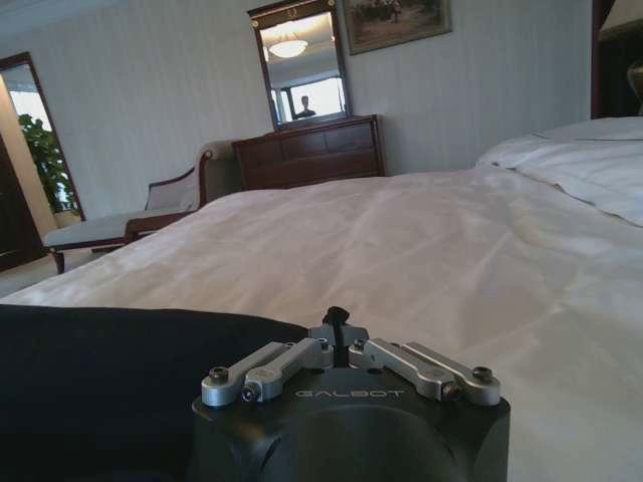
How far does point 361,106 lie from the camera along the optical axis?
3286 millimetres

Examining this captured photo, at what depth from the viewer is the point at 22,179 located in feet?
14.554

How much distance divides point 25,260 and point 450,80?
15.465 ft

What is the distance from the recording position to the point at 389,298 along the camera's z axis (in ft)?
1.487

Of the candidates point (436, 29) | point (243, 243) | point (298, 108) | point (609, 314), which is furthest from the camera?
point (298, 108)

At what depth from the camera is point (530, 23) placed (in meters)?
2.861

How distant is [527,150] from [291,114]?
2621mm

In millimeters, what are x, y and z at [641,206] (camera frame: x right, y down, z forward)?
(432, -51, 519)

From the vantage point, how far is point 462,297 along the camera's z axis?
42.0 centimetres

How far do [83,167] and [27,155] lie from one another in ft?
3.575

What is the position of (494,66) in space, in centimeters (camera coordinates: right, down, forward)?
(136.5, -136.8, 299.2)

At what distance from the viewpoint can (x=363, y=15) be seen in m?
3.066

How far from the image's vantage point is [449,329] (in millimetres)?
367

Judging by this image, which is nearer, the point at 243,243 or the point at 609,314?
the point at 609,314

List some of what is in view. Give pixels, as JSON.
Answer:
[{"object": "black cloth", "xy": [112, 381]}]

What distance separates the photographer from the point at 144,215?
3532 millimetres

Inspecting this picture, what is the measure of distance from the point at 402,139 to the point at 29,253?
13.878ft

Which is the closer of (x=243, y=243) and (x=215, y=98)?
(x=243, y=243)
